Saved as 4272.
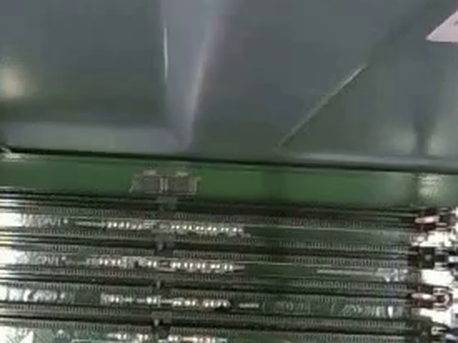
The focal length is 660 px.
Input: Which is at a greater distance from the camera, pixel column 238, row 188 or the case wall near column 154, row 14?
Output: Pixel column 238, row 188 is more distant.
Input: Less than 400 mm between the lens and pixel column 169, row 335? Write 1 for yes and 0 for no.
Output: 1
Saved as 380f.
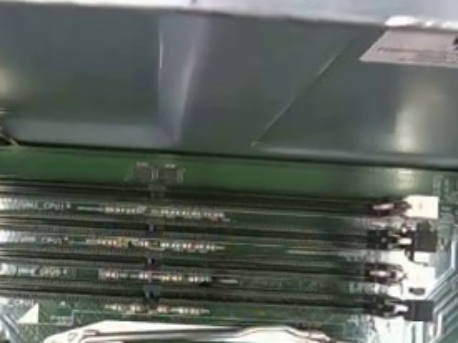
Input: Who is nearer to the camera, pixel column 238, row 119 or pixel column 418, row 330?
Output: It looks like pixel column 238, row 119 is nearer.
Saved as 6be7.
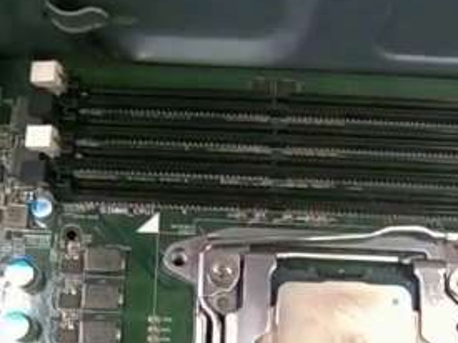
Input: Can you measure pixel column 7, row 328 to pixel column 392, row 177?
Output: Looks like 121 mm.
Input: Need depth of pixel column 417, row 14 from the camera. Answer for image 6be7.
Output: 192 mm, roughly.
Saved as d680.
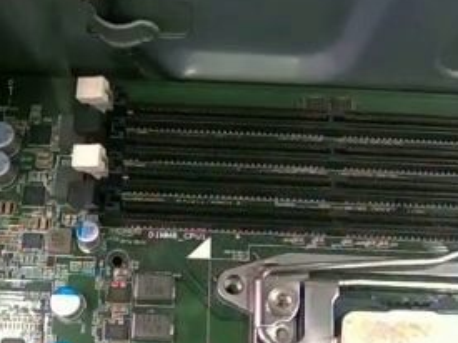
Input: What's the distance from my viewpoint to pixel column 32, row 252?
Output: It's about 180 mm away.
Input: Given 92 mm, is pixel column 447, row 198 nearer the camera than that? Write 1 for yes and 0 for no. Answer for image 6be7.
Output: 0
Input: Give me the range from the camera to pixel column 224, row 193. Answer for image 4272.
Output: About 181 mm from the camera.
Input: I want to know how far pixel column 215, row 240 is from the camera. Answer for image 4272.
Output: 179 mm, roughly.
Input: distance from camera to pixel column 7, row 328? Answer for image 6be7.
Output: I'd estimate 175 mm.
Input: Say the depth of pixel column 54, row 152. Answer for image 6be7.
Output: Its depth is about 187 mm.
